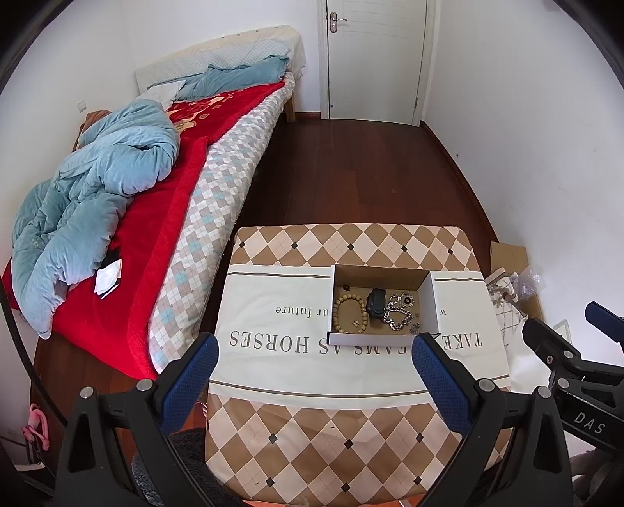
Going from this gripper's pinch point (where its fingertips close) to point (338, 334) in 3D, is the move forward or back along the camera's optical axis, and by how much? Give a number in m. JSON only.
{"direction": "forward", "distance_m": 0.210}

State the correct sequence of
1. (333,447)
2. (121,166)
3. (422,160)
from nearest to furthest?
(333,447) → (121,166) → (422,160)

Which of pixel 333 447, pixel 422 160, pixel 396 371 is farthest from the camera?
pixel 422 160

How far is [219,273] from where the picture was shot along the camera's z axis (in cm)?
59.7

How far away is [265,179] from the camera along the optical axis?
1.382 metres

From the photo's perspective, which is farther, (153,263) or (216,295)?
(216,295)

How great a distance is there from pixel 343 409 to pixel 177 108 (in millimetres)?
1921

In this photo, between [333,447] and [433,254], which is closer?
[333,447]

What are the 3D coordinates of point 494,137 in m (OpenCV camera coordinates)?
(0.967, -0.678, 0.870)

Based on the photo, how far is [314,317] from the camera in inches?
16.76

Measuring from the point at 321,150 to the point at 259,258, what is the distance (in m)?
1.337

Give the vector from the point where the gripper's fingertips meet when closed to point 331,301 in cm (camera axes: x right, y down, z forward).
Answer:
(2.8, 2.2, 23.4)

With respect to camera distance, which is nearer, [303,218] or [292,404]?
[292,404]

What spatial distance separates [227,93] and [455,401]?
1.754m

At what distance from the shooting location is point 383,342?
364mm

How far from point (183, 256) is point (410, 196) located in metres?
1.215

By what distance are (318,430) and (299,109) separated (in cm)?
227.2

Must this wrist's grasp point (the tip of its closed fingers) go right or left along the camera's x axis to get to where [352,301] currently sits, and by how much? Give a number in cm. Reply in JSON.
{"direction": "right", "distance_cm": 7.2}

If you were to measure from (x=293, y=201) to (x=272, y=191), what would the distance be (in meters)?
0.160

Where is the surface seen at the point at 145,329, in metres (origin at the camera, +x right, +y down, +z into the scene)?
(-0.324, 0.124, 0.366)

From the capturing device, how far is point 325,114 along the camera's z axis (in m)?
1.880

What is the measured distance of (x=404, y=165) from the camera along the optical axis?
1.447m

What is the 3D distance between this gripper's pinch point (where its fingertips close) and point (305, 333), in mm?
292

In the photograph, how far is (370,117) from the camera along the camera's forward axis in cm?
185.9

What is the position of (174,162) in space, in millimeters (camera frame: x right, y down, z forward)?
(-474, -349, 665)

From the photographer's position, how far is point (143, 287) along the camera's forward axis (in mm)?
407

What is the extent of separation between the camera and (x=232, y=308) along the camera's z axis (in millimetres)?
439
